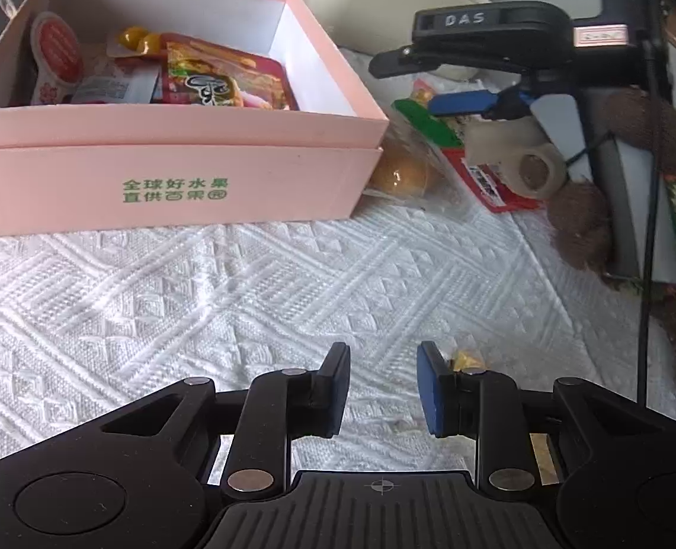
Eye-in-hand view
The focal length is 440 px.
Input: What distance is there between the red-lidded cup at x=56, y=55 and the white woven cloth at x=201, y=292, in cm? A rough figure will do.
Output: 18
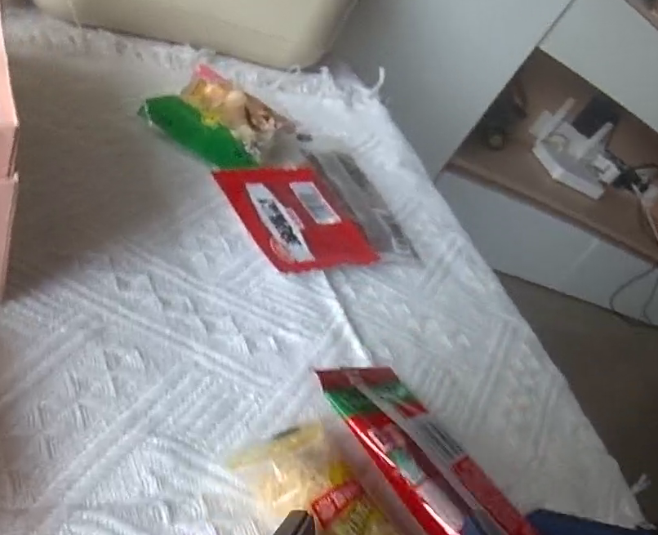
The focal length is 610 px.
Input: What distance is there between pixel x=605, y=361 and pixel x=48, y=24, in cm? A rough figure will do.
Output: 161
